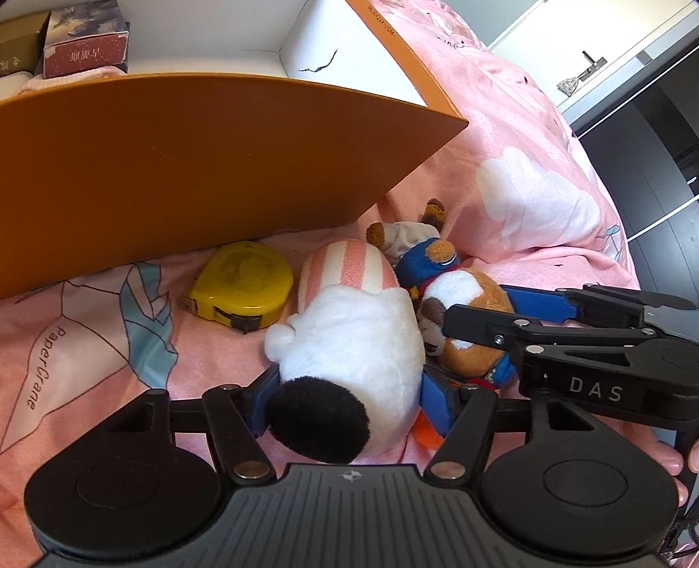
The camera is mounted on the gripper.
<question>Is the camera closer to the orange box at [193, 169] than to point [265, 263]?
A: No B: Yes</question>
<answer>B</answer>
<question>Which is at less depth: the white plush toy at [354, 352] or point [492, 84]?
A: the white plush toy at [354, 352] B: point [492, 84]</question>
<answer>A</answer>
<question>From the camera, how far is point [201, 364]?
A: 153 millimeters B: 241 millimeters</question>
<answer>A</answer>
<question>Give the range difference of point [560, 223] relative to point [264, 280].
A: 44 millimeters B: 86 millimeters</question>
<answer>B</answer>
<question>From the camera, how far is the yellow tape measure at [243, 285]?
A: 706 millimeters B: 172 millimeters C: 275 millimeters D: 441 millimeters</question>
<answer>B</answer>
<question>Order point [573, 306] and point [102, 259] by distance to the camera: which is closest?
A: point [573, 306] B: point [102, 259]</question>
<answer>B</answer>
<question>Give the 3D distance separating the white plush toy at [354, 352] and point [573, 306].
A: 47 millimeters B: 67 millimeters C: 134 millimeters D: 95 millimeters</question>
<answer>C</answer>
